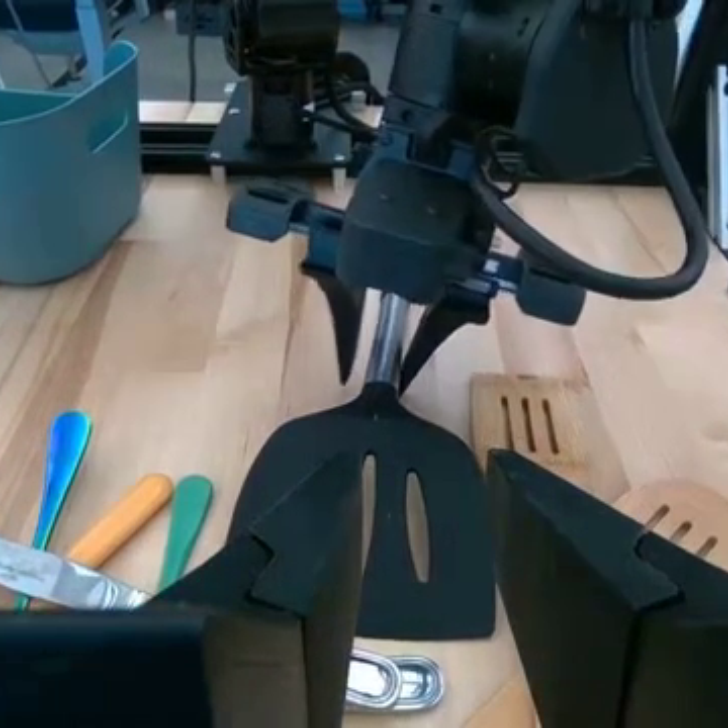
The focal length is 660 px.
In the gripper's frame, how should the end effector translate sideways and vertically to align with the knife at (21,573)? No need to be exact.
Left 15 cm, then down 12 cm
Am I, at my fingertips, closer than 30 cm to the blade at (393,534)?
Yes
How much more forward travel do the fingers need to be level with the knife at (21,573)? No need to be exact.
13 cm
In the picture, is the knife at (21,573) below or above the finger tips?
Below
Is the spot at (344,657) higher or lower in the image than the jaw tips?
Lower
